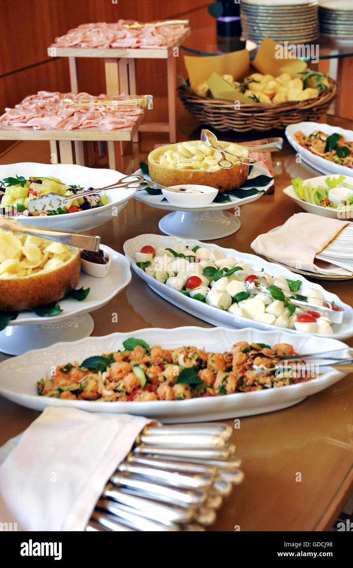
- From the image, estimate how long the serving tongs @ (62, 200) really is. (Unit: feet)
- I'd put the serving tongs @ (62, 200) at 0.8 feet.
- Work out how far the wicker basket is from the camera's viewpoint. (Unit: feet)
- It's 7.8 feet away.
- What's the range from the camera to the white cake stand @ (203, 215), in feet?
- The white cake stand @ (203, 215) sits about 6.1 feet away.
